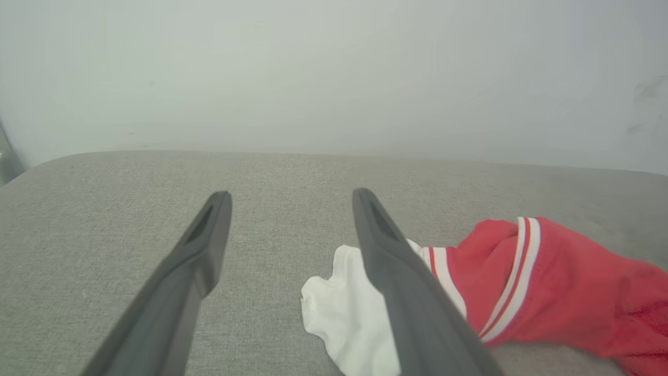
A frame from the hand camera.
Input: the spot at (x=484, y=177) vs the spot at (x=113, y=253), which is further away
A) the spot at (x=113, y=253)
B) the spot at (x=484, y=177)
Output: B
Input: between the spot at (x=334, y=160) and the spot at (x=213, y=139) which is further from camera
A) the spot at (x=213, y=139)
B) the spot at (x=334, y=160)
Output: A
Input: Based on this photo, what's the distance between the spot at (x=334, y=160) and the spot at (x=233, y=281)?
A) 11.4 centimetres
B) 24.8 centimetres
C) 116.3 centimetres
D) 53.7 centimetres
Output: B
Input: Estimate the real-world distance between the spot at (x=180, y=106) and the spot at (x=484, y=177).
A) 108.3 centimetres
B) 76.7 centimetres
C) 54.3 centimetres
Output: C
